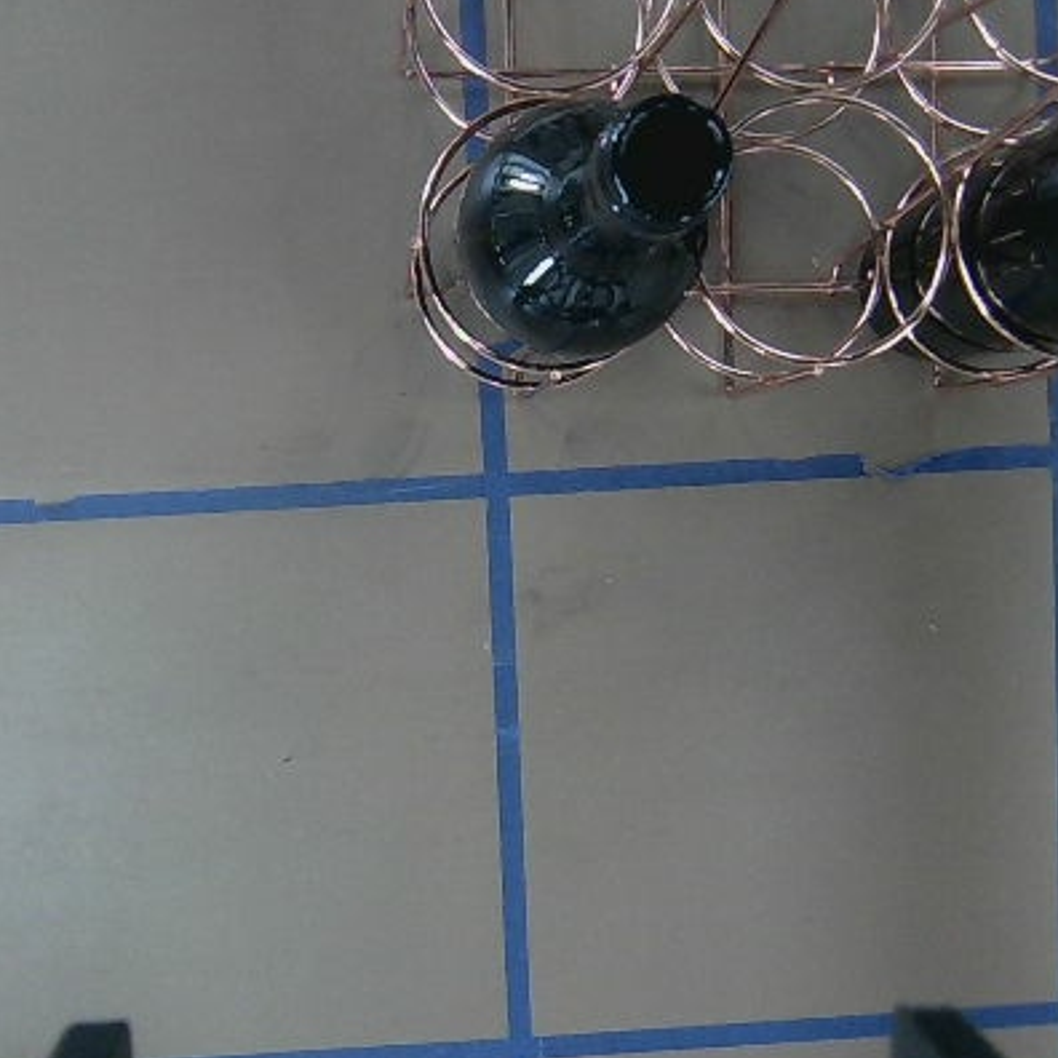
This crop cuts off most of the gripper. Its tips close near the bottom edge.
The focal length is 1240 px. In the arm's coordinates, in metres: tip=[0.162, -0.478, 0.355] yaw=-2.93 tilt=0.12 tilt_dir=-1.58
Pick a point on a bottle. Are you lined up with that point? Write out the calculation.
Bottle: pixel (581, 284)
Going straight down, the gripper lands at: (422, 729)
Offset right in the picture ≈ 0.040 m
Offset up in the picture ≈ 0.140 m
Picture right, in the arm's axes = (cos(yaw), sin(yaw)) = (cos(-2.93), sin(-2.93)) = (-0.978, -0.210)
Picture up, in the arm's axes = (-sin(yaw), cos(yaw)) = (0.210, -0.978)
Move = offset right × picture right + offset up × picture up = 0.040 × (-0.978, -0.210) + 0.140 × (0.210, -0.978) = (-0.010, -0.145) m
Target = tip + move = (0.162, -0.478) + (-0.010, -0.145) = (0.152, -0.623) m
Length of the move = √((-0.010)² + (-0.145)²) = 0.145 m
Lined up (within 0.02 m)? 0.145 ≥ 0.02, so no
